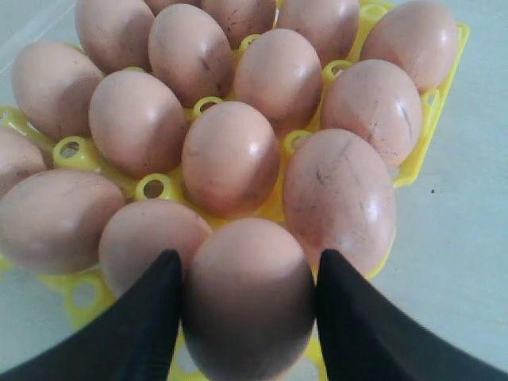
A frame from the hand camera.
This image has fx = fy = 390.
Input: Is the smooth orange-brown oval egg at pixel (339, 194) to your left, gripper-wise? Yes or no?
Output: No.
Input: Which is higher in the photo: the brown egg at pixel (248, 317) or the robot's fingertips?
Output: The robot's fingertips.
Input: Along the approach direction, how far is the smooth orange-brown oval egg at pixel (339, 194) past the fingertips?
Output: 2.2 centimetres.
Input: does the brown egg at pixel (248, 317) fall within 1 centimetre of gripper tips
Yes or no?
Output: No.
